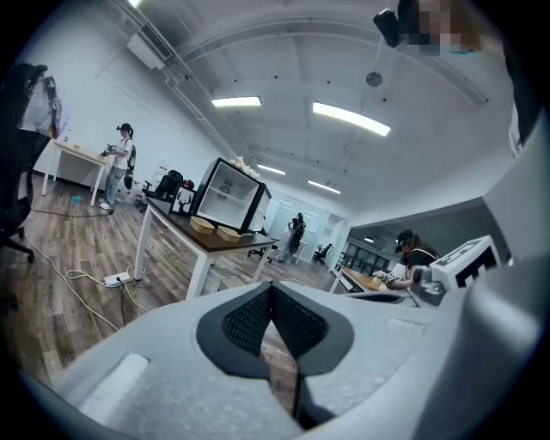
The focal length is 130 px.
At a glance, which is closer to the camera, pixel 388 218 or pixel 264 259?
pixel 264 259

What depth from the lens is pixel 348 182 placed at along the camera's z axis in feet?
15.337

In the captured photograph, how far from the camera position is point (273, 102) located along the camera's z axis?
2697mm

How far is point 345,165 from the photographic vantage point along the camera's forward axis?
12.994 ft

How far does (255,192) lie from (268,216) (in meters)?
4.297

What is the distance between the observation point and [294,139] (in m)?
3.861

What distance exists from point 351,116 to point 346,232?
4.516 meters

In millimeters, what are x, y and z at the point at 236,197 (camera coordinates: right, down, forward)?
(-337, -203, 1223)

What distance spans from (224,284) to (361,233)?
5673mm

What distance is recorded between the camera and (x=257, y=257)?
322.3 centimetres

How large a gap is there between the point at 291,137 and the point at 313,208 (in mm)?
2876

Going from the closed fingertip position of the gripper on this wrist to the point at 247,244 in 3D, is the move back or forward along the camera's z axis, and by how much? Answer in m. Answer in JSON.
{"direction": "forward", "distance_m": 0.806}

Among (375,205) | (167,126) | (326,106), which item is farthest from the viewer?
(375,205)

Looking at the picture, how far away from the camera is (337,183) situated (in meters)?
4.937

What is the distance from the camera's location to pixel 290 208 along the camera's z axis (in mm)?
5336

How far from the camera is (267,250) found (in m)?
1.623

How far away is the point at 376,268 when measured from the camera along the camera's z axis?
368.9 cm

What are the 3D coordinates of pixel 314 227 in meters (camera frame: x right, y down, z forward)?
(1.769, 0.375, 5.145)

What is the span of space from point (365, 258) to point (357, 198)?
2.560m

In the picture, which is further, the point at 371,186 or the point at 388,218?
the point at 371,186

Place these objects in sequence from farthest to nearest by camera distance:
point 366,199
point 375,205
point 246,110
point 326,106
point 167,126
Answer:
point 366,199 → point 375,205 → point 246,110 → point 167,126 → point 326,106

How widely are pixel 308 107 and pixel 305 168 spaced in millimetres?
2719

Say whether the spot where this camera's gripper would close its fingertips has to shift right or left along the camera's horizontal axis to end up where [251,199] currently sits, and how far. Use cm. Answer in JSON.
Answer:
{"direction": "left", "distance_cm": 18.4}

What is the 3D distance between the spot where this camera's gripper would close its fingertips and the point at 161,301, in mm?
1314

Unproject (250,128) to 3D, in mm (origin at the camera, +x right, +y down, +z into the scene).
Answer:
(-746, -3180, 4037)

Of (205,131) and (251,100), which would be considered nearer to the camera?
(251,100)

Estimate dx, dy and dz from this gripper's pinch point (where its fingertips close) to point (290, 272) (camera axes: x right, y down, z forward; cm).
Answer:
(44.5, 129.9, 293.4)
